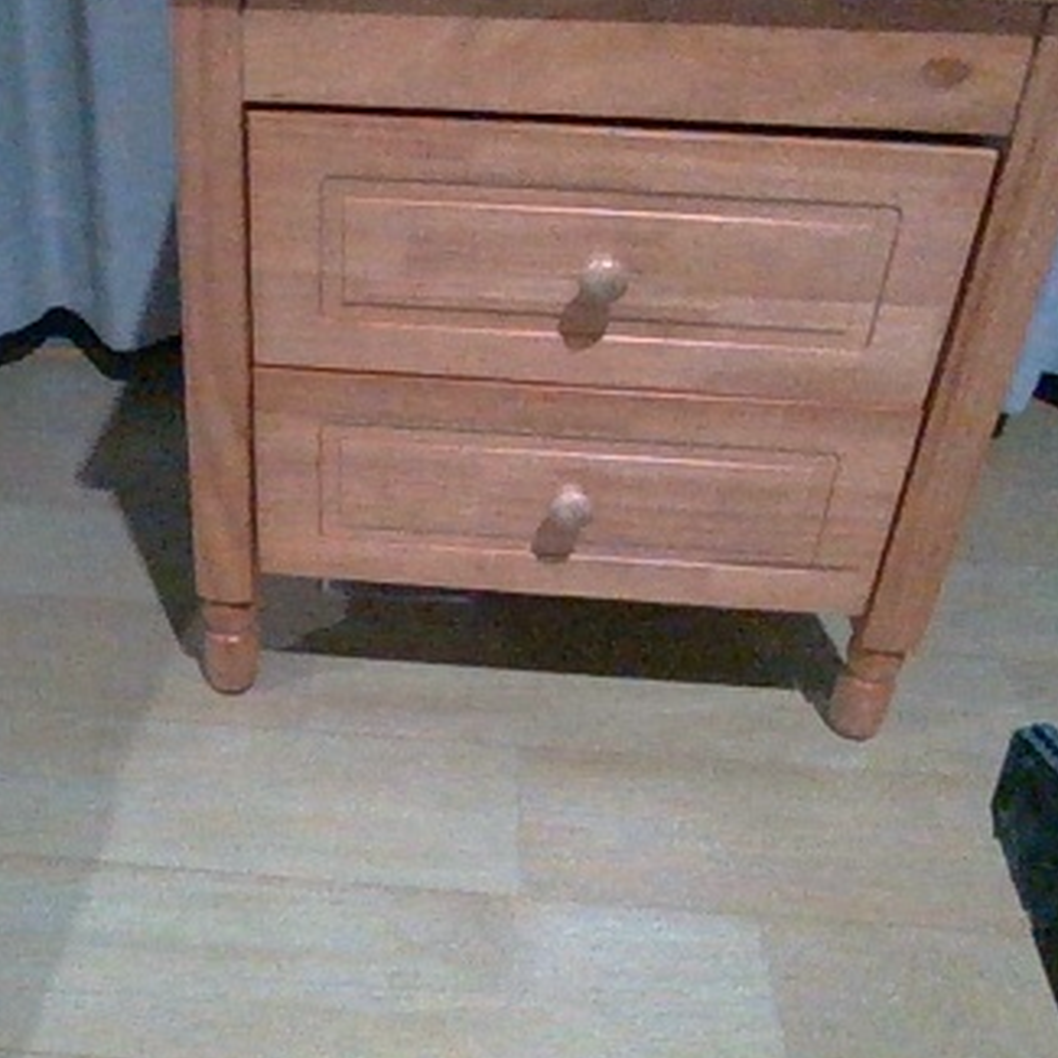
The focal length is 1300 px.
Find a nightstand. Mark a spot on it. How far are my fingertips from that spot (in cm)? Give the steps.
Where the fingertips would meet: pixel (467, 771), depth ≈ 10.2 cm
Nightstand: pixel (626, 177), depth ≈ 63.4 cm
Forward = object depth - fingertip depth = 63.4 - 10.2 = 53.2 cm
Right of the fingertips ≈ 12.4 cm
Down from the fingertips ≈ -17.8 cm
Straight-line distance = √(forward² + right² + down²) = √(53.2² + 12.4² + (-17.8)²) = 57.5 cm
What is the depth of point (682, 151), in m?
0.626
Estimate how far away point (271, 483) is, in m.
0.741
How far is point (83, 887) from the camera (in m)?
0.719
